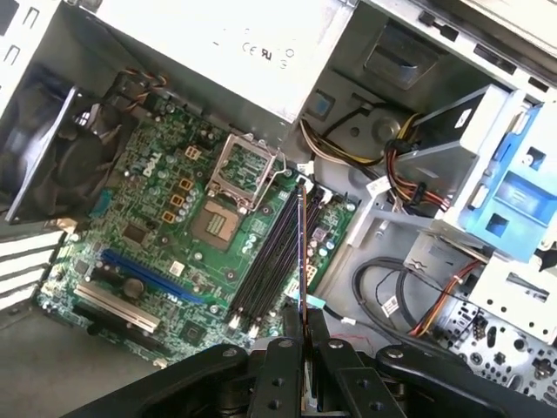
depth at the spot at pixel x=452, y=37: 19.1 centimeters.
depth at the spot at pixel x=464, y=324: 34.8 centimeters.
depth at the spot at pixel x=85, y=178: 26.1 centimeters.
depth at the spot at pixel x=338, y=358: 10.5 centimeters.
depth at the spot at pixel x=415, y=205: 32.9 centimeters.
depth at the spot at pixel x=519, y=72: 19.5 centimeters.
